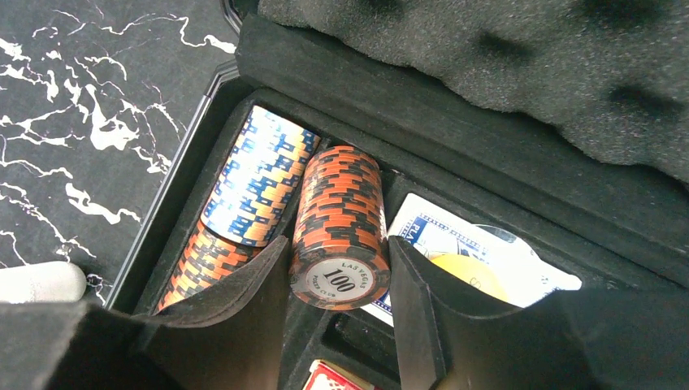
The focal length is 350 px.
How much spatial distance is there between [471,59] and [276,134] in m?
0.093

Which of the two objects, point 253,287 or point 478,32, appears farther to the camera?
point 478,32

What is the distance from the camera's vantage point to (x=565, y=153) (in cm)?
13.7

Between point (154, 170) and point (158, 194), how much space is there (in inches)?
2.82

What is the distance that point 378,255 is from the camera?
0.426 ft

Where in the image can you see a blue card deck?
(431,231)

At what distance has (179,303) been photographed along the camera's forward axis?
0.266ft

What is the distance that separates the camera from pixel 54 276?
222 millimetres

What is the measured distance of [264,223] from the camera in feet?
0.598

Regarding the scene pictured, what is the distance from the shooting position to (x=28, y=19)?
0.267 meters

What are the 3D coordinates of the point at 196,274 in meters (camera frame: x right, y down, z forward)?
(-0.076, 0.039, 0.180)

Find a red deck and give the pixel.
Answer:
(329, 380)

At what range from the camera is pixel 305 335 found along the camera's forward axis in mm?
199

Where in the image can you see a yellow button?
[467, 275]

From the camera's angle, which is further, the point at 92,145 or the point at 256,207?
the point at 92,145

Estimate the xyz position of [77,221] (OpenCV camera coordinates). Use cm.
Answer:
(-19.4, 1.7, 25.2)

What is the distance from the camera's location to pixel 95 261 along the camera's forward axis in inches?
9.77

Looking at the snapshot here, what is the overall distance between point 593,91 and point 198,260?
0.610 ft

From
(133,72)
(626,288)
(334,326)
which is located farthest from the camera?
(133,72)

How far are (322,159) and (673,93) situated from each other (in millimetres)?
129
